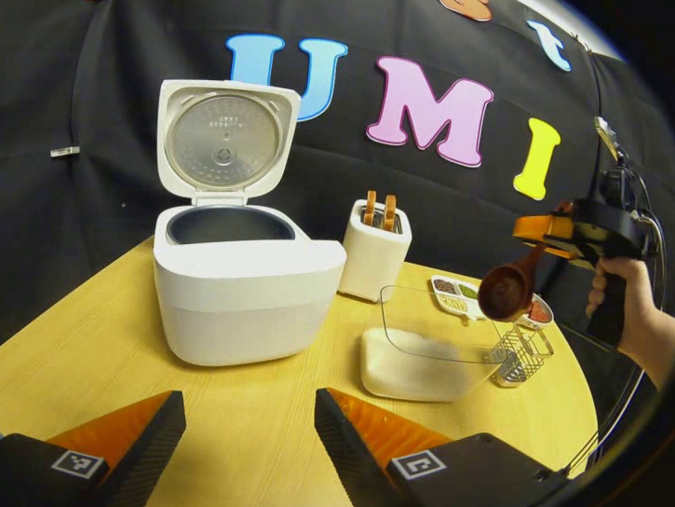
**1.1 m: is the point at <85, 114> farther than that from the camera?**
No

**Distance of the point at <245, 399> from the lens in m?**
Around 0.319 m

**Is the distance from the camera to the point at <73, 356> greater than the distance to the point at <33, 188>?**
No

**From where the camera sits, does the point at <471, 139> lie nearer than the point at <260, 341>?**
No

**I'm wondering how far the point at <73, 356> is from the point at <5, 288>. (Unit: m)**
Around 0.557 m

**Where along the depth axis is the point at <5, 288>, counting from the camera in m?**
Around 0.420 m

